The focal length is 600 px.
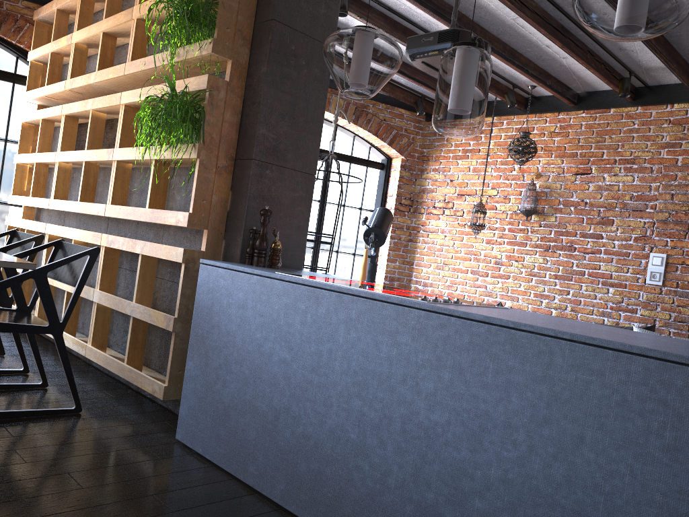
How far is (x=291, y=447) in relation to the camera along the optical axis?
7.09ft

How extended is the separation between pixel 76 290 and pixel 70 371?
0.39 meters

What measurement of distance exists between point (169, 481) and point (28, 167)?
11.8ft

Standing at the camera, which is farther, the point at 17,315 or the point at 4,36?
the point at 4,36

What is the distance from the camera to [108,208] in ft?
11.3

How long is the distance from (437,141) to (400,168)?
495 millimetres

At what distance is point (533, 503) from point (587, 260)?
13.8ft

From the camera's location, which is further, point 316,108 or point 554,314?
point 554,314

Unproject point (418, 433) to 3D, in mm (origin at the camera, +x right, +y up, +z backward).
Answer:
(221, -507, -1773)

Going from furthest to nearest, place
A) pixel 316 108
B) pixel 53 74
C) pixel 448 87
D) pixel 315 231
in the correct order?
pixel 315 231
pixel 53 74
pixel 316 108
pixel 448 87

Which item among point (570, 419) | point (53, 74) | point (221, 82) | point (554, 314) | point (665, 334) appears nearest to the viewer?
point (570, 419)

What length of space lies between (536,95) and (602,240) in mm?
1550

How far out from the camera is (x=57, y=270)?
3101mm

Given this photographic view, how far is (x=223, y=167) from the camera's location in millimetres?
2907

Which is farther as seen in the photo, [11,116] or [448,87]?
[11,116]

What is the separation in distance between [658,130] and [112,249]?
4380mm

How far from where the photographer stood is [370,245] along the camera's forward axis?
5380mm

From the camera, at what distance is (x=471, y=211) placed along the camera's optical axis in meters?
6.21

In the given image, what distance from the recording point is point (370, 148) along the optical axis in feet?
22.2

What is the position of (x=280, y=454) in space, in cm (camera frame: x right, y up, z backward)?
(-23, -71, -220)

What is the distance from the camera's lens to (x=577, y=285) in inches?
211

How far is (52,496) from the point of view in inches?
79.7

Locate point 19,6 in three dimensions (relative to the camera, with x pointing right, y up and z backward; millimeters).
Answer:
(-2665, 2096, -4888)
